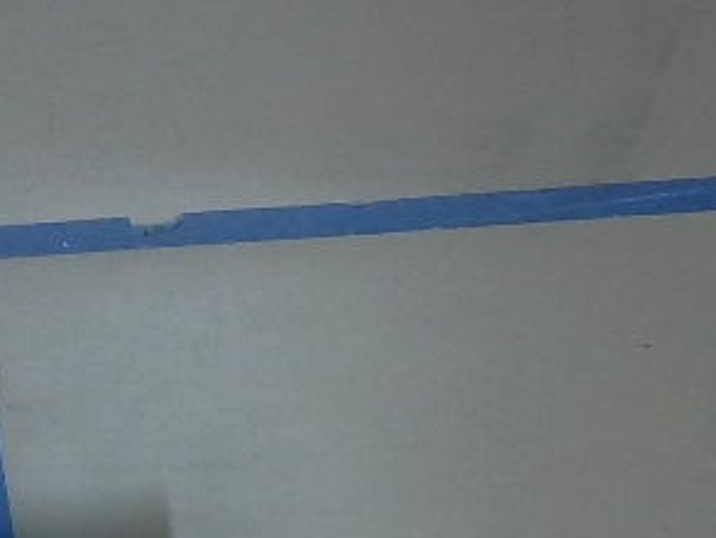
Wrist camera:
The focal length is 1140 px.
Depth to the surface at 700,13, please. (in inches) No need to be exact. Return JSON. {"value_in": 13}
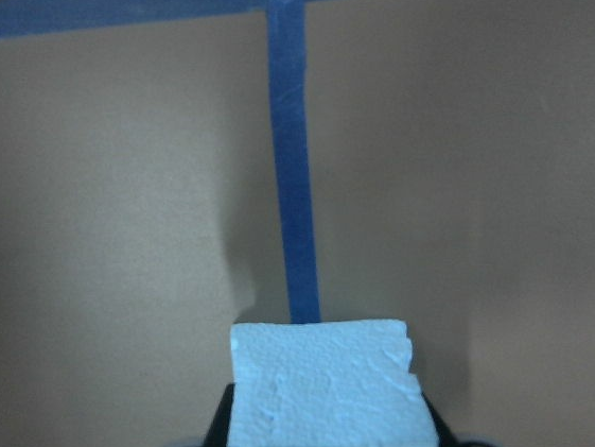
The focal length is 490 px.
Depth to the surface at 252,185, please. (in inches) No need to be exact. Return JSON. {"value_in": 6}
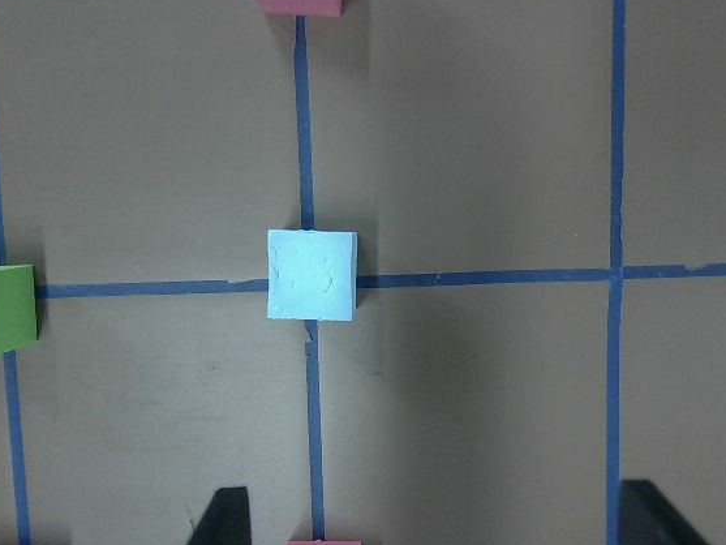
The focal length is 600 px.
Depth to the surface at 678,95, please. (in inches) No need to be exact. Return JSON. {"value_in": 18}
